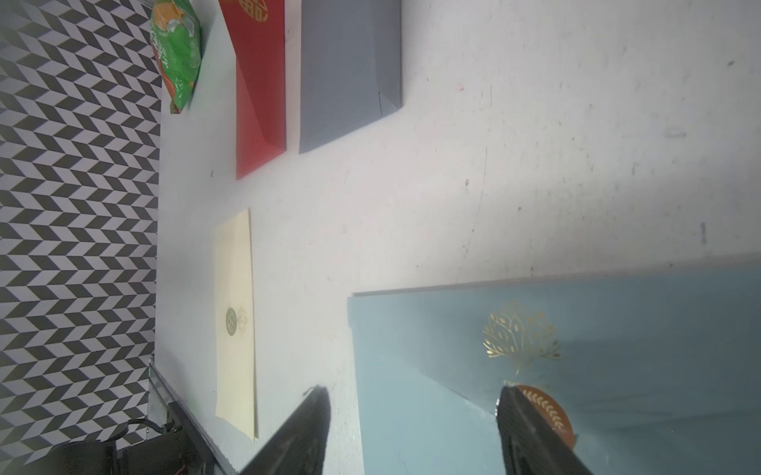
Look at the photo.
I need the approach-axis distance from the fingertips to the round seal at <231, 319>. Roughly is fine.
Approx. 17 cm.

Looking at the gripper, is the dark grey envelope at <350, 30> off to its left or its right?
Left.

Should the TCP slide left or right to align with the round seal at <231, 319>?
Left.

